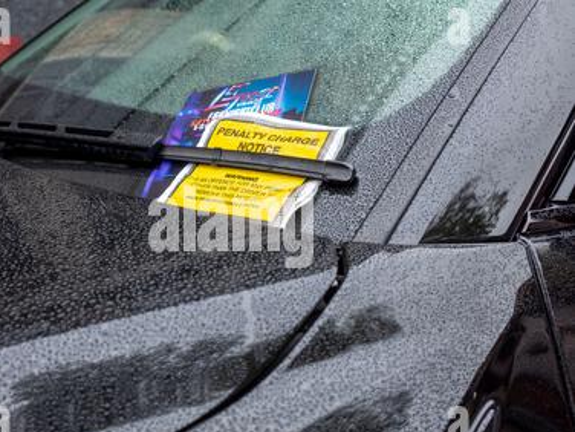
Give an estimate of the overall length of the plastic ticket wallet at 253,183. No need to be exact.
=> approximately 0.2 meters
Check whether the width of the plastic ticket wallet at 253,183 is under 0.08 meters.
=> no
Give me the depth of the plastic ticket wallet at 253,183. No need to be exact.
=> approximately 1.5 meters
